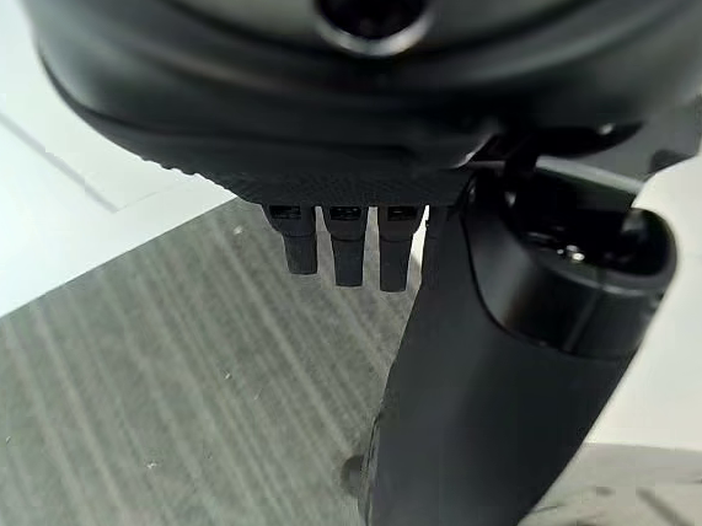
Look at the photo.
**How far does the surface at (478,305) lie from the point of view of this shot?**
6.0 cm

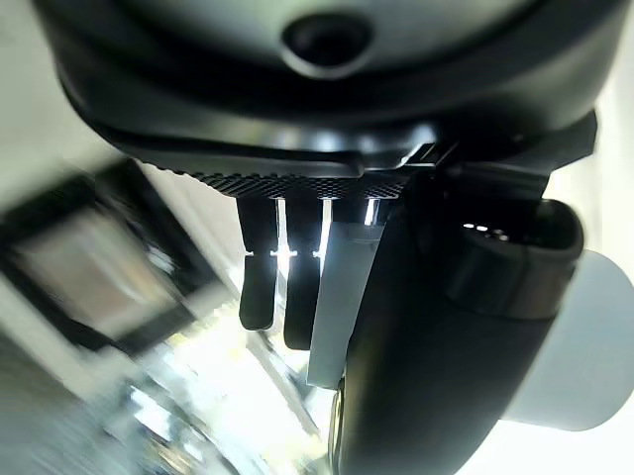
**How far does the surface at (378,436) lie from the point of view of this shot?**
7.1 cm

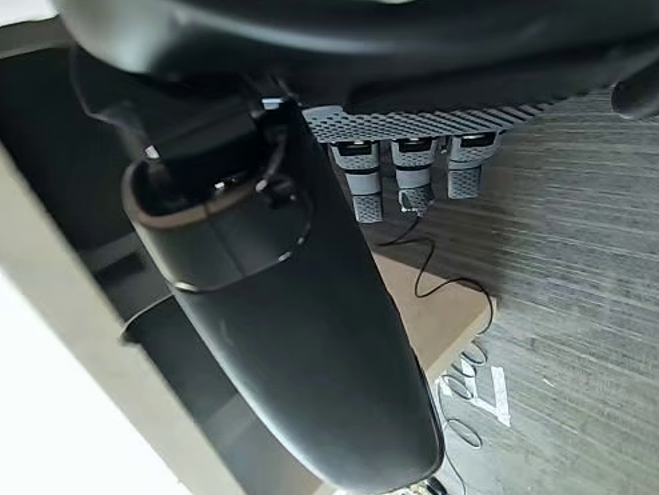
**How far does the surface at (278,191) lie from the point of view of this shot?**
6.5 cm

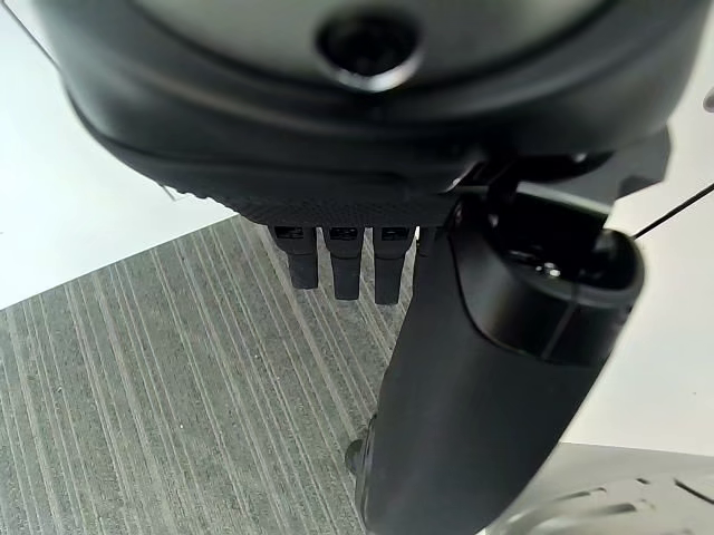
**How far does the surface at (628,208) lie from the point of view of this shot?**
24.4 cm

